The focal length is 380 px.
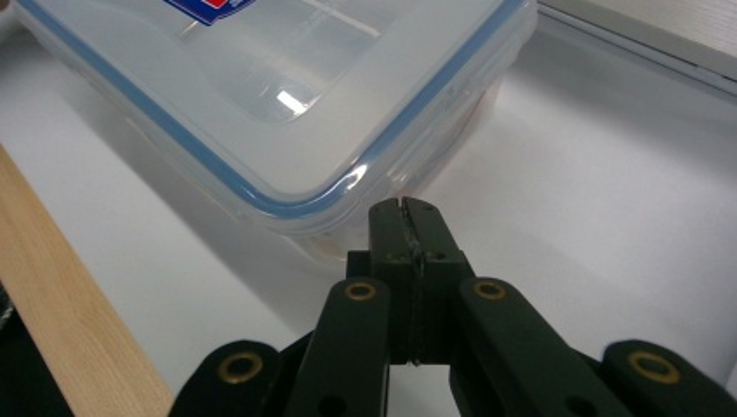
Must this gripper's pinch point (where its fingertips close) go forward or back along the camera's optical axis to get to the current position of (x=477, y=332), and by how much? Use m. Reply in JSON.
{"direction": "back", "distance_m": 0.049}

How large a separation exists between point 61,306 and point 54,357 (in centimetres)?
2.2

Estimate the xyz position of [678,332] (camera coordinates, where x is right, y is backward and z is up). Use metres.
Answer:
(0.109, -0.132, -0.044)

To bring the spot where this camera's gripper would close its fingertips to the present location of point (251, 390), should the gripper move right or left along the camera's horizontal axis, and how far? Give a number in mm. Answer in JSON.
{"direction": "left", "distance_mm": 25}

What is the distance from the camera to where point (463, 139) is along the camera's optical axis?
177mm

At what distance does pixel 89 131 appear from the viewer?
213 millimetres

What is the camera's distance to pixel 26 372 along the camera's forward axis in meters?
0.18

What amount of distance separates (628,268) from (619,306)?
1.6 cm

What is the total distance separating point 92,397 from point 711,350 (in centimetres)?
23.3

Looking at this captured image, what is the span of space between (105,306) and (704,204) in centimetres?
25.7

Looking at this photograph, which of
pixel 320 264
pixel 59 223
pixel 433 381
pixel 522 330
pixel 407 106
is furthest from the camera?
pixel 59 223

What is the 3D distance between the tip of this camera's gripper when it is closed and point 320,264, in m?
0.06

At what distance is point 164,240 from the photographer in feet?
0.58

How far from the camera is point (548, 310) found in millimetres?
141

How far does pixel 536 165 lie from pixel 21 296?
0.808 ft

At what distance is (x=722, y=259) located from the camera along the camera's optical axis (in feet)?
0.46

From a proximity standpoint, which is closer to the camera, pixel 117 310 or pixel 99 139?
pixel 117 310

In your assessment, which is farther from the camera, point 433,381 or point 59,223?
point 59,223

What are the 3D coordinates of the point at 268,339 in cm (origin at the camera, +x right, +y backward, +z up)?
(-4.0, -15.2, -5.3)

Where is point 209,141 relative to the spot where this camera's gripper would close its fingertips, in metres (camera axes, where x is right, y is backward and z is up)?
(-0.057, -0.002, 0.027)

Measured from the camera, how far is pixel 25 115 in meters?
0.23

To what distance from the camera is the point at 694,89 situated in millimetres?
169

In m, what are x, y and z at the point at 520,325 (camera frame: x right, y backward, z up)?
(0.025, -0.062, -0.019)

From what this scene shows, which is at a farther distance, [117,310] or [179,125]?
[117,310]

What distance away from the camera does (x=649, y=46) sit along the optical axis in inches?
6.85

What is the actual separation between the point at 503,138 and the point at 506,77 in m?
0.04

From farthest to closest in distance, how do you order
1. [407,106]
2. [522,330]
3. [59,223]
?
[59,223] → [407,106] → [522,330]
